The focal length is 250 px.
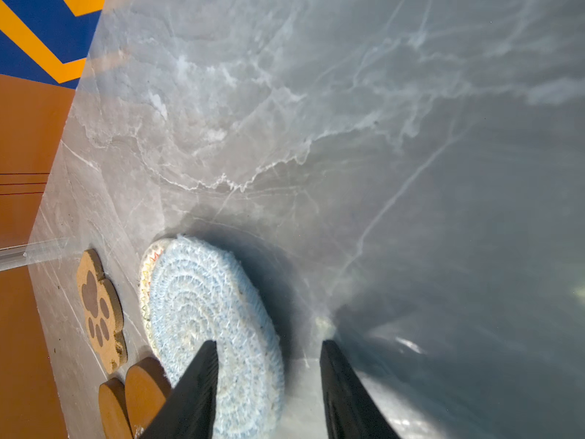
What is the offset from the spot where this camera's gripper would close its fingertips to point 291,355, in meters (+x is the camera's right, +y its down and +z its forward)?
(0.008, 0.010, 0.018)

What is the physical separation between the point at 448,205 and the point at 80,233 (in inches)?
14.00

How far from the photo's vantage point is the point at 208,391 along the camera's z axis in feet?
0.26

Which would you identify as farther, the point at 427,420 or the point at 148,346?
the point at 148,346

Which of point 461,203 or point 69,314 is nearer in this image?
point 461,203

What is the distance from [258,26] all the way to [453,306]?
11.6 centimetres

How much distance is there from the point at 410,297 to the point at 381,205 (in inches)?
1.13

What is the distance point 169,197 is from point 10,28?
0.668 feet

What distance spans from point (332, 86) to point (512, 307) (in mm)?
78

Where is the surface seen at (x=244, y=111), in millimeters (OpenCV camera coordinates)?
(-22, -45, 108)

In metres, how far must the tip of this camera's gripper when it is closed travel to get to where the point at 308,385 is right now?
0.03

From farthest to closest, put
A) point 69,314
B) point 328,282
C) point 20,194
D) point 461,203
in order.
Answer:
1. point 20,194
2. point 69,314
3. point 328,282
4. point 461,203

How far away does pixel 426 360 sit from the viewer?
0.268 feet

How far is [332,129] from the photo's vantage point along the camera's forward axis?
0.09 m

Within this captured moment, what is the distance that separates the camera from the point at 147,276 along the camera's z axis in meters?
0.17

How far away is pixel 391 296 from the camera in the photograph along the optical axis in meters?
0.09

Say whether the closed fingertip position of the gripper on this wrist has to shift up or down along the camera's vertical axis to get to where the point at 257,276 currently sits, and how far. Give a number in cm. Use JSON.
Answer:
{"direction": "up", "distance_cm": 2.3}

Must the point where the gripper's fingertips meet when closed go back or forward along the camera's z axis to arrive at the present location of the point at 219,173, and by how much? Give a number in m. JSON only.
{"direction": "forward", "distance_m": 0.028}

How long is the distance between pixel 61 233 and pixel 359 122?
0.43 meters

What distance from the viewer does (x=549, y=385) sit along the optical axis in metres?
0.07

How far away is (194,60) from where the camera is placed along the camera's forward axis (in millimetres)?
121

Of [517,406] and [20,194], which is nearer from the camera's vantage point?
[517,406]

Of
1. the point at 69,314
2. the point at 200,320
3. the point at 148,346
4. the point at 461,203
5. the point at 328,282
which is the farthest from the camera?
the point at 69,314

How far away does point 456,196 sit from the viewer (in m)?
0.07

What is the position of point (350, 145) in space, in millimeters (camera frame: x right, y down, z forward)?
(19, -24, 85)

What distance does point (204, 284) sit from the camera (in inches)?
4.73

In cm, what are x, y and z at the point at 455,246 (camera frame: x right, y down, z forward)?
(4.5, 0.7, 7.3)
